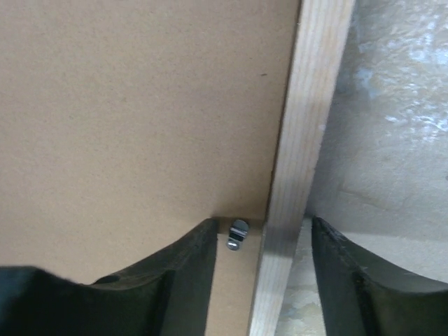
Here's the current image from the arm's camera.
Measured sideways from the fingers, the position of the metal clip near column 237, row 232 is 1.4 cm left.
